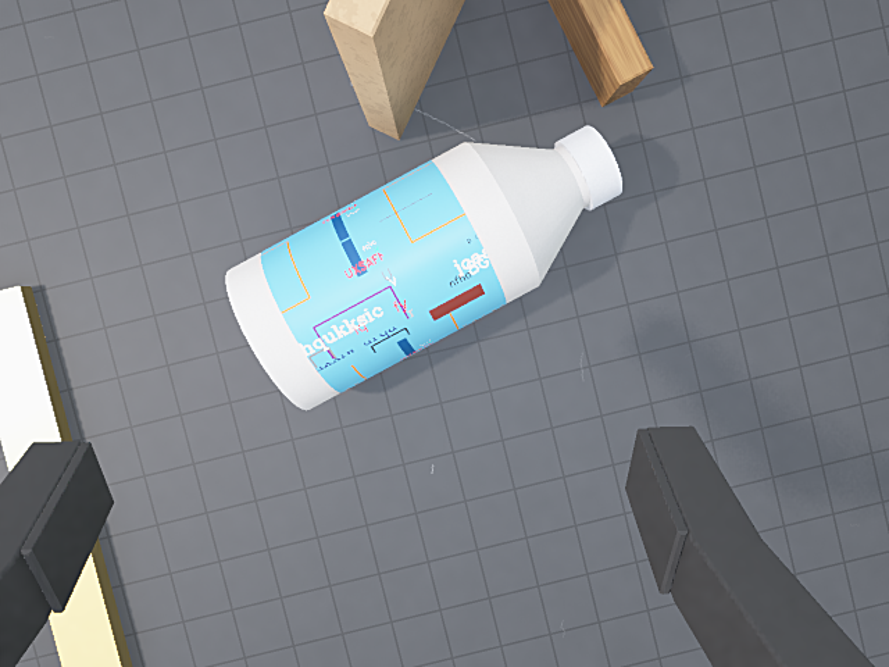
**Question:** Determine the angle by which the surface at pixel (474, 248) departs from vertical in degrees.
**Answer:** About 76 deg

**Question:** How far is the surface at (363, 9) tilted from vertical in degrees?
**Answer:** About 90 deg

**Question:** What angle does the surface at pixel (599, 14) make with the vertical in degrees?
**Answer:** About 90 deg

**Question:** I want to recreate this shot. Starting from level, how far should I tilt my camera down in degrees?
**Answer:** About 88 deg

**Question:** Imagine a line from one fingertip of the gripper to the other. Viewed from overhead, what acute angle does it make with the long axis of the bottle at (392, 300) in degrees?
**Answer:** About 27 deg

